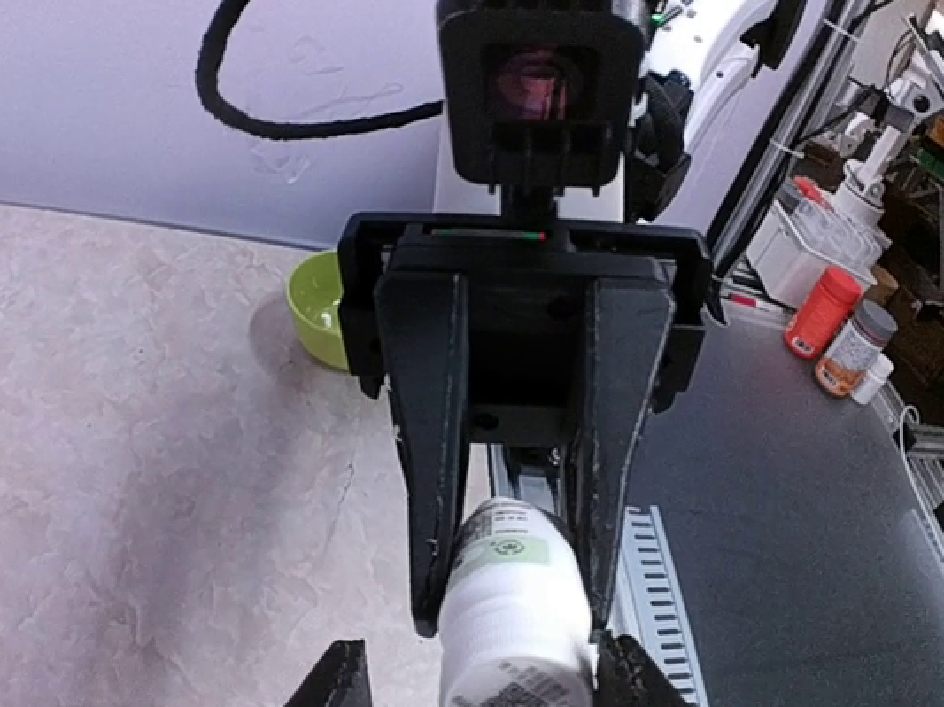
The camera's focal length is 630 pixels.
Suppose a fan blew on the yellow-green bowl at x=314, y=284 from the side that faces the centre of the picture. Which way would it get pushed, right or left?
Answer: Left
If the picture stays fixed, which way must the frame move to put the yellow-green bowl at x=314, y=284 in the centre, left or right?
Answer: Left
